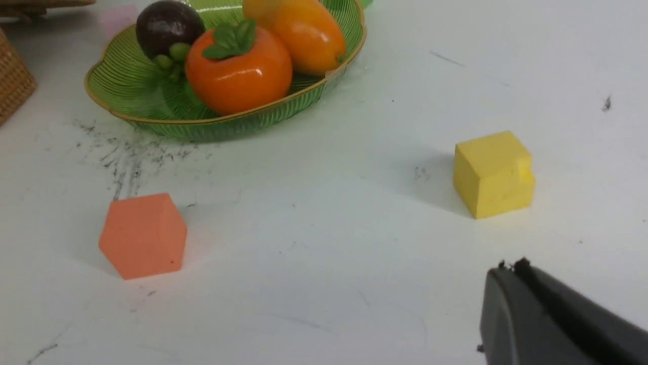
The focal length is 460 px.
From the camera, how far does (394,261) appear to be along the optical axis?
26.5cm

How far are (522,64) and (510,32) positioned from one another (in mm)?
57

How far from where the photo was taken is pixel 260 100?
0.33 m

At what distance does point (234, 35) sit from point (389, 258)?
187 millimetres

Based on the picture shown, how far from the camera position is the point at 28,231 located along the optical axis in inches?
12.74

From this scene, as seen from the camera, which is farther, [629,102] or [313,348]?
[629,102]

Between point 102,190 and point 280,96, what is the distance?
0.15 m

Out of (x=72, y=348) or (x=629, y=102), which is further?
(x=629, y=102)

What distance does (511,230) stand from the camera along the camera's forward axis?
0.27m

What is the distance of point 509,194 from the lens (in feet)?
0.88

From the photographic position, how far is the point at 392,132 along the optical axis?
0.35 m

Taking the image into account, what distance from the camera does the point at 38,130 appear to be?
0.41m

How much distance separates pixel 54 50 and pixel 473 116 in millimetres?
486

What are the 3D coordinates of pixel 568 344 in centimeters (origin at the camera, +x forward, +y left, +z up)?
(8.2, -4.2, -2.7)

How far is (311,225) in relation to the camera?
292 millimetres

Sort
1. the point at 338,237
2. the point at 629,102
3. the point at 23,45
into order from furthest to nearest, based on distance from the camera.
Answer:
the point at 23,45 → the point at 629,102 → the point at 338,237

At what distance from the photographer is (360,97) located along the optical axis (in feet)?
1.28

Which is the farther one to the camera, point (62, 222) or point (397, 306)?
point (62, 222)

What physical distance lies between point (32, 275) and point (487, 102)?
1.123ft

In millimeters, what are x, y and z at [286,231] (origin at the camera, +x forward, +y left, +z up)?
(291, 30, -26)

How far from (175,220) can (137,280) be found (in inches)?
1.70

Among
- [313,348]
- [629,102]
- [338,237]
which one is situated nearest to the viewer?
[313,348]

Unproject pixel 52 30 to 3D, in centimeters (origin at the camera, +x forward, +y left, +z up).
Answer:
(58.7, 35.8, 20.5)
